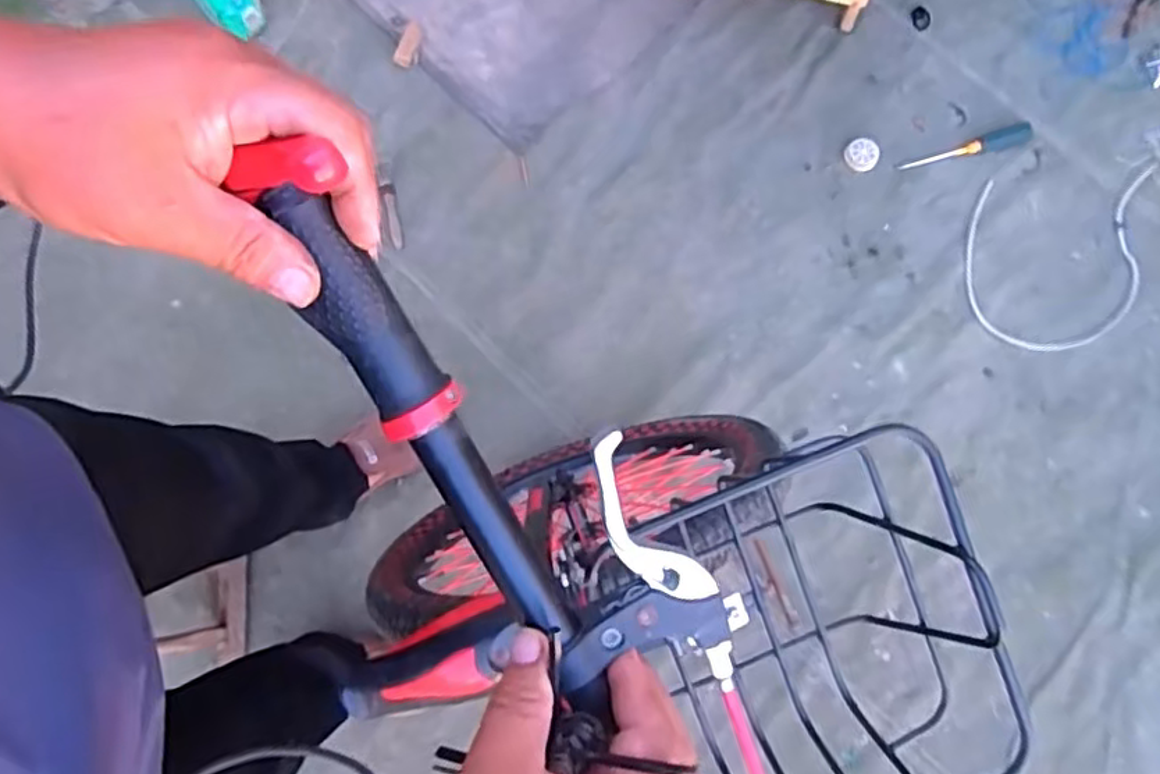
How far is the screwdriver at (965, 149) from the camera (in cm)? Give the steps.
Opposite edges: (898, 169), (1032, 128)
True size parallel to the image plane ≈ 21.9 cm
Apparent size = √((1032 − 898)² + (169 − 128)²) = 140 px
Focal length ≈ 790 px
Distance = focal length × true size / apparent size = 790 × 21.9 / 140 = 123.6 cm
